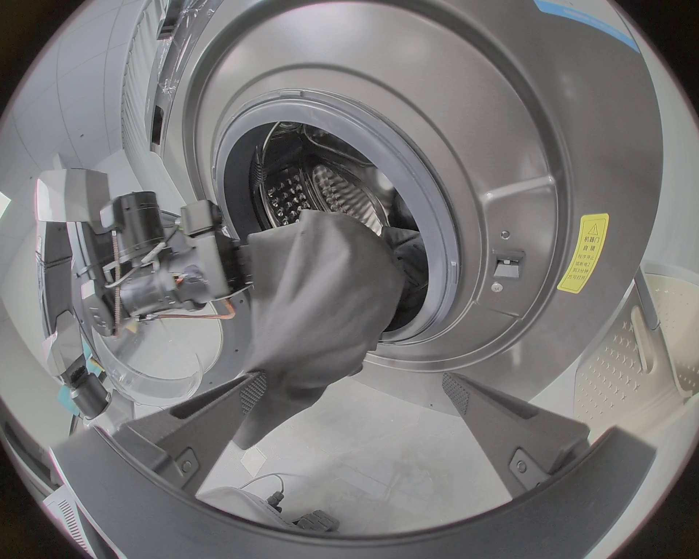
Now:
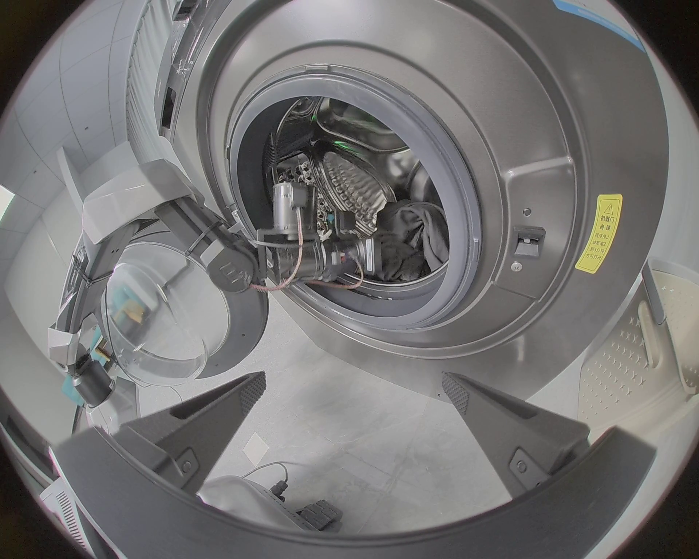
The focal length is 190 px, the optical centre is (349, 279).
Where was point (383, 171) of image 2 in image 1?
[371, 184]
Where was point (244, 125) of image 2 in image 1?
[227, 147]
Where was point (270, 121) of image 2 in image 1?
[254, 141]
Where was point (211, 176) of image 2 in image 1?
[200, 194]
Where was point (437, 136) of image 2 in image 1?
[410, 161]
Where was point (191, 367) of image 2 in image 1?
[187, 386]
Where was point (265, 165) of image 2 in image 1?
[252, 182]
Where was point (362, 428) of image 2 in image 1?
[357, 439]
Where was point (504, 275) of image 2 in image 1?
[485, 295]
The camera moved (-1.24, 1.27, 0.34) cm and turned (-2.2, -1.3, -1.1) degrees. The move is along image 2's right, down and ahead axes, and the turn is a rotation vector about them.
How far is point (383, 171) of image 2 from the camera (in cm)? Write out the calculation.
In image 1: (371, 184)
Lens distortion: too large to triangulate
Estimated depth ≈ 38.6 cm
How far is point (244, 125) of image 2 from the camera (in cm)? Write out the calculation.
In image 1: (227, 147)
Lens distortion: too large to triangulate
Estimated depth ≈ 14.1 cm
